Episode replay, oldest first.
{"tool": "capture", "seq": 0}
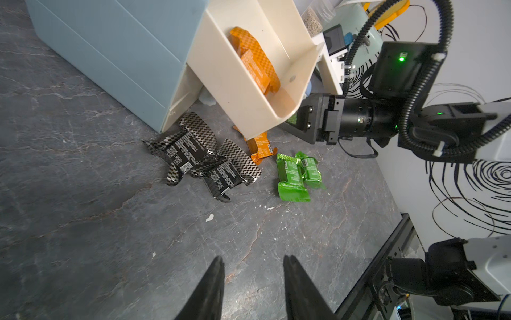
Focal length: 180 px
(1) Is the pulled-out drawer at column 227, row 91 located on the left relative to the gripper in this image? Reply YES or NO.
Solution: YES
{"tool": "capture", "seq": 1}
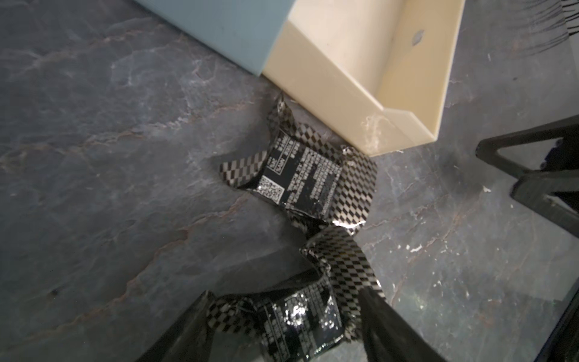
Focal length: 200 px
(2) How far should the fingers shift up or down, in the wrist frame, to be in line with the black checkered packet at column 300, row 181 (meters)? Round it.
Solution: It's 0.04 meters up.
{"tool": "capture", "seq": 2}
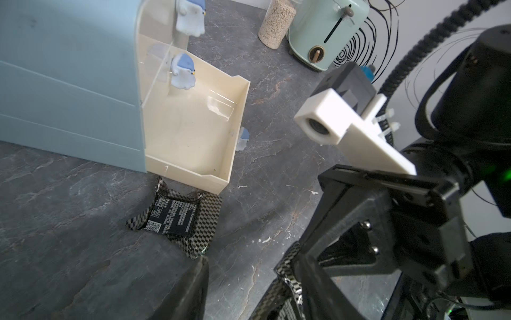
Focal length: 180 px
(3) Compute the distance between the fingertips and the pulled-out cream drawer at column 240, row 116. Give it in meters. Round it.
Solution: 0.18 meters, roughly.
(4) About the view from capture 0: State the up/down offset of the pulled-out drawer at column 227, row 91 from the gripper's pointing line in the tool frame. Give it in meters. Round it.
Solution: Offset is 0.07 meters up.
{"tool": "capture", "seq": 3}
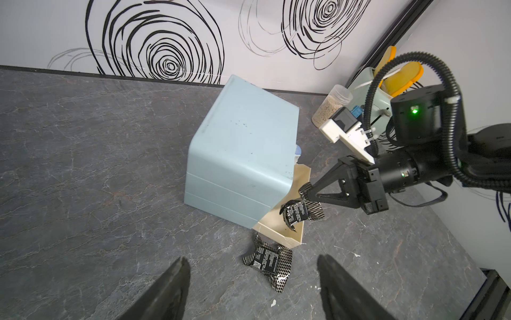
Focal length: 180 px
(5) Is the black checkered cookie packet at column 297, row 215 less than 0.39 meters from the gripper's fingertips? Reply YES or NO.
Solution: YES
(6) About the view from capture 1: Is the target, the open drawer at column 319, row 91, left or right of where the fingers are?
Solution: Right, that's it.
